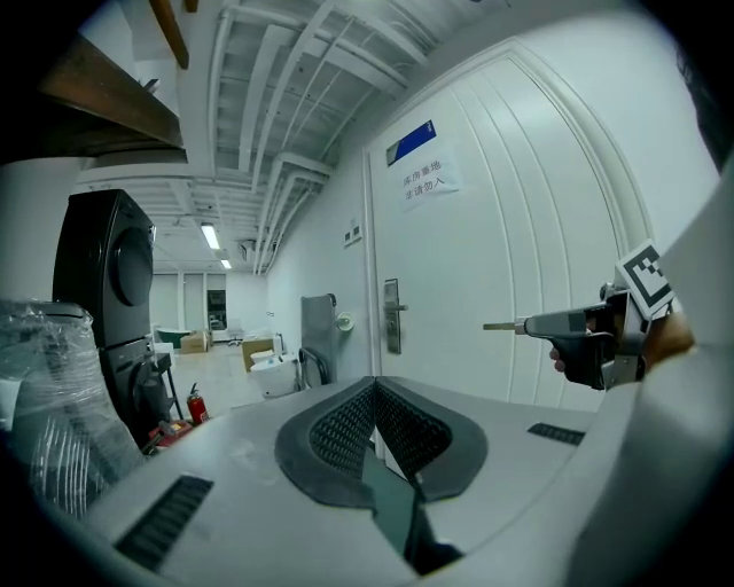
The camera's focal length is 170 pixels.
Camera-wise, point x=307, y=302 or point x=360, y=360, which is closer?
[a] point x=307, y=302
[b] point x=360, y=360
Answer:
b
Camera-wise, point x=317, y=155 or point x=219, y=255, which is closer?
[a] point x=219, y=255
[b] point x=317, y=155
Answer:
b
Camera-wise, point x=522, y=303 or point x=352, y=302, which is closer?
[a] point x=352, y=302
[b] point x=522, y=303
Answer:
b
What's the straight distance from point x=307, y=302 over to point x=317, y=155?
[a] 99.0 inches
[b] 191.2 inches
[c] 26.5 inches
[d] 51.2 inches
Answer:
d
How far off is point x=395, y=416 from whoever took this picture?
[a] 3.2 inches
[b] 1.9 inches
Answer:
a
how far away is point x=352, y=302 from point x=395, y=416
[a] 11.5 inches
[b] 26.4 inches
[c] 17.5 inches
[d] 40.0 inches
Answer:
d
